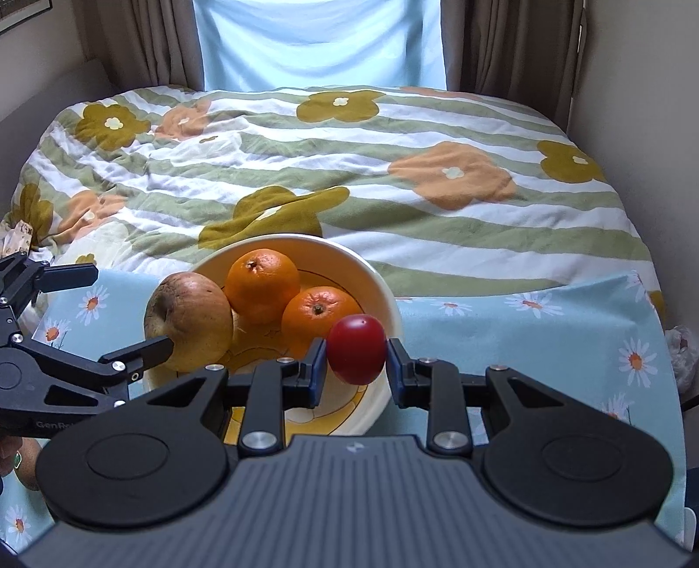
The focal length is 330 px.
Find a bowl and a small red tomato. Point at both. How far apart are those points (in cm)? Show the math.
Bowl: pixel (348, 409), depth ≈ 21.1 cm
Small red tomato: pixel (355, 351), depth ≈ 13.3 cm
Difference in the image plane ≈ 6.3 cm
Depth difference = 21.1 - 13.3 = 7.8 cm
Total distance = sqrt(difference in the image plane^2 + depth difference^2) = sqrt(6.3^2 + 7.8^2) = 10.0 cm
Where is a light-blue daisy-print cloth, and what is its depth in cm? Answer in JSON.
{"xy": [593, 340], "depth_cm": 23.5}
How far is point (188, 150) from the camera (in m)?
0.856
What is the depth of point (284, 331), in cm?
22.5
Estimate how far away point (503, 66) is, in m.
1.021
